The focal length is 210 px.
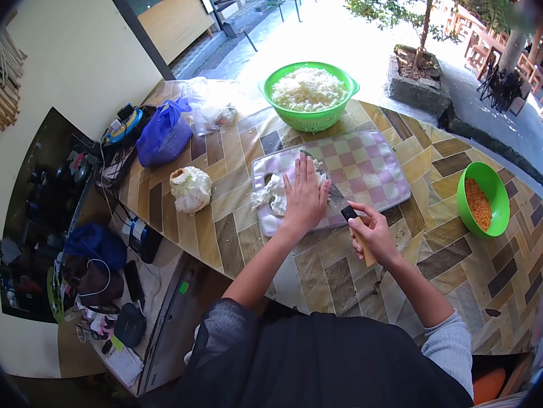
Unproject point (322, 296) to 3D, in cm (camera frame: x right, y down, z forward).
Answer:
(10.3, 18.8, 38.9)

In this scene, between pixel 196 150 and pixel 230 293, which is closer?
pixel 230 293

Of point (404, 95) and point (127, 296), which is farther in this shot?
point (404, 95)

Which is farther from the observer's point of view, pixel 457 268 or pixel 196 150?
pixel 196 150

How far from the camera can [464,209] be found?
312 millimetres

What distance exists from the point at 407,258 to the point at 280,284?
11.30 inches

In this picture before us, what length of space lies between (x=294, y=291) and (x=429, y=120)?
2275 millimetres

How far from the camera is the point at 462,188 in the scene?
322 mm

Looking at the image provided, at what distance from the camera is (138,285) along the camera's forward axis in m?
0.672

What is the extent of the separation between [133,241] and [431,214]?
3.162 ft

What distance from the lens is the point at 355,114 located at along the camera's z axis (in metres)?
0.533

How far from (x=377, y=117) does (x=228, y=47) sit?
232.54 inches

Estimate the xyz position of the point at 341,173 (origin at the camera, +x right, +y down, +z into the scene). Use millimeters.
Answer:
(165, -70, 468)

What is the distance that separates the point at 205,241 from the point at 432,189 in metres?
0.582

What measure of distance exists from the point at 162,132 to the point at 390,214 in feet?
1.998

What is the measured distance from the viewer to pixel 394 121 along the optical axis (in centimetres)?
50.0

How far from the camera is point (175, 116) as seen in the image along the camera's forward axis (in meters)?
0.477

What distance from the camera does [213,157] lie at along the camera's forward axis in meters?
0.572

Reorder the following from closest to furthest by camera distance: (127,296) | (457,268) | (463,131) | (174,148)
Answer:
1. (457,268)
2. (174,148)
3. (127,296)
4. (463,131)

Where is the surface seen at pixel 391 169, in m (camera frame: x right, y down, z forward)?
(0.286, -0.080, 0.436)

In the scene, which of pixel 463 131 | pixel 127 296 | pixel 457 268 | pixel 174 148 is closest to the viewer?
pixel 457 268

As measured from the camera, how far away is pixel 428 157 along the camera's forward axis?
443mm

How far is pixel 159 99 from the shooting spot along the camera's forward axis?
0.775 metres
